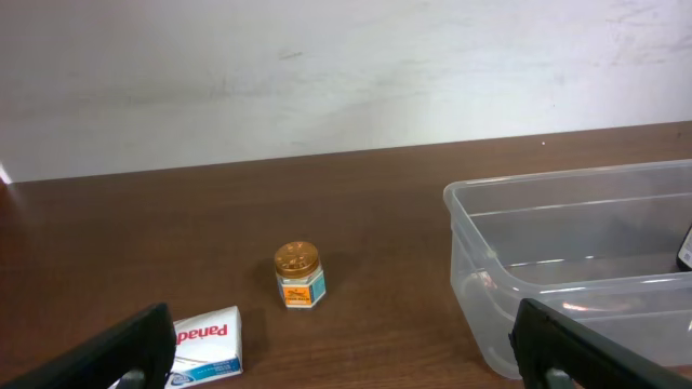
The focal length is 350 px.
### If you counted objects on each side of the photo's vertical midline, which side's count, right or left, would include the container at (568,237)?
Right

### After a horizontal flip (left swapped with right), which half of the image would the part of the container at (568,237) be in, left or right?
Left

